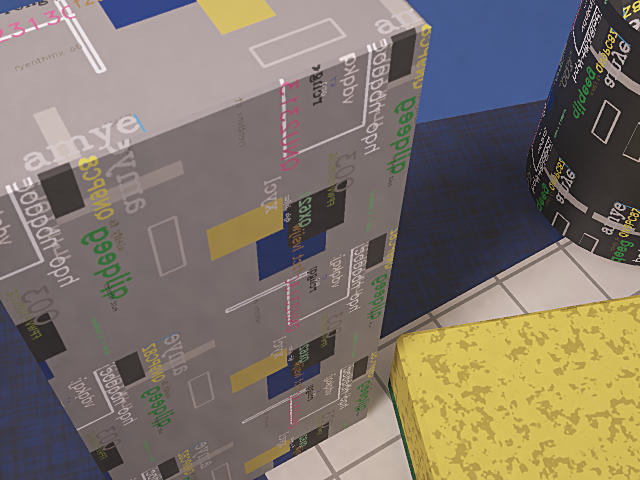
> Find the depth of pixel 134,412. Measure in centimetres. Round it. Write numbers in words.
twenty centimetres
> is pixel 376,299 more distant from the lens than pixel 246,235
yes
> From the camera, how far is pixel 250,100? Measure in centimetres. Round it. Write numbers in words.
fourteen centimetres
> Which lies at a shorter distance from the camera: pixel 265,254 or pixel 370,257?
pixel 265,254
> Pixel 379,407 — depth? Measure in centimetres. Round it. Write numbers in words.
thirty centimetres
> Calculate the distance from pixel 370,257 to pixel 379,407. Measure in centimetres. Round it. Write numbers in words.
eleven centimetres
